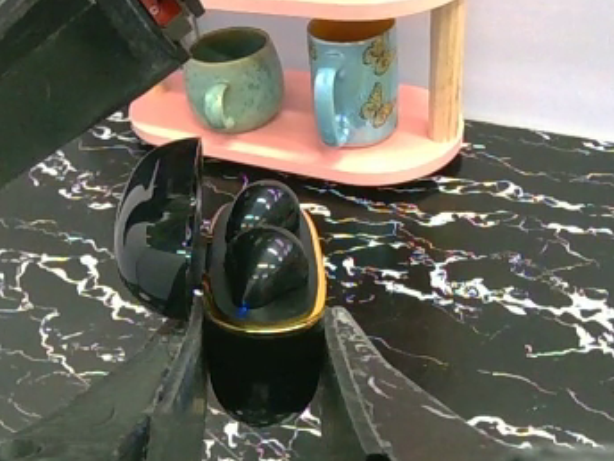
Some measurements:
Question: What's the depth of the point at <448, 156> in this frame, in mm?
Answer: 697 millimetres

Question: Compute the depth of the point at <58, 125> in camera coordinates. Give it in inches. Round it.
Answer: 9 inches

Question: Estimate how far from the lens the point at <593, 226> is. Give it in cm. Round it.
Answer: 63 centimetres

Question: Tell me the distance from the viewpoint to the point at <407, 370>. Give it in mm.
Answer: 520 millimetres

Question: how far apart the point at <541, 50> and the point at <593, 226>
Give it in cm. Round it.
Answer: 24 centimetres

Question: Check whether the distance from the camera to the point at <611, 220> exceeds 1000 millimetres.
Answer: no

